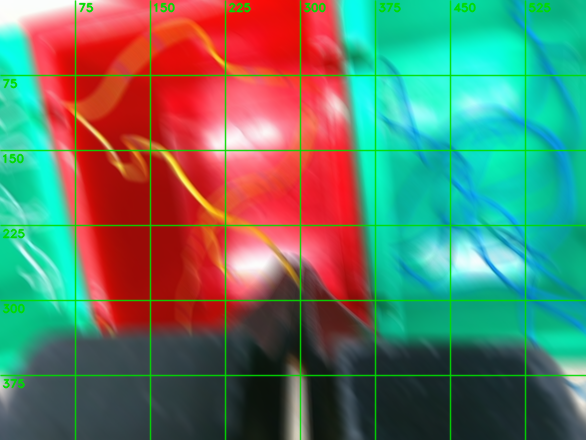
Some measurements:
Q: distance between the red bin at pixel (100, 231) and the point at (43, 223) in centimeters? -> 12.2
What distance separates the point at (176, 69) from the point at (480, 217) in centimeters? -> 17.7
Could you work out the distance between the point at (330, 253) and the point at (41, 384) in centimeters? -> 18.7
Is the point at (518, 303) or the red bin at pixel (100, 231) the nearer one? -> red bin at pixel (100, 231)
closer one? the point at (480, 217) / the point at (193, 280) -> point at (480, 217)
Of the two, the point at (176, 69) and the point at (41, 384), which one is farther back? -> point at (176, 69)
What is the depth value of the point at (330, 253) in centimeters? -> 21.2
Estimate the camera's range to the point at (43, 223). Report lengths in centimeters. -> 24.5
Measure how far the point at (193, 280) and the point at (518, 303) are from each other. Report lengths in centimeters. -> 18.5
